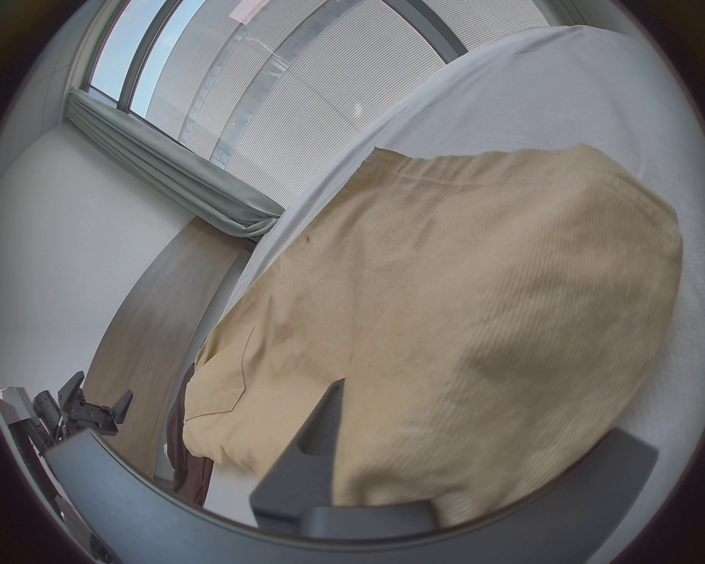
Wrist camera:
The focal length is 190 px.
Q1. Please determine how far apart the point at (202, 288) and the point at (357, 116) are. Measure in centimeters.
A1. Around 122.3 centimeters.

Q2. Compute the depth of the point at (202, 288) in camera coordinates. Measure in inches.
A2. Around 33.4 inches.

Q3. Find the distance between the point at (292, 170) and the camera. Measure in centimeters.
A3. Around 102.1 centimeters.

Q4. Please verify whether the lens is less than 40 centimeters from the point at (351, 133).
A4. No.

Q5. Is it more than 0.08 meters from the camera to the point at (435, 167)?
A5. Yes.

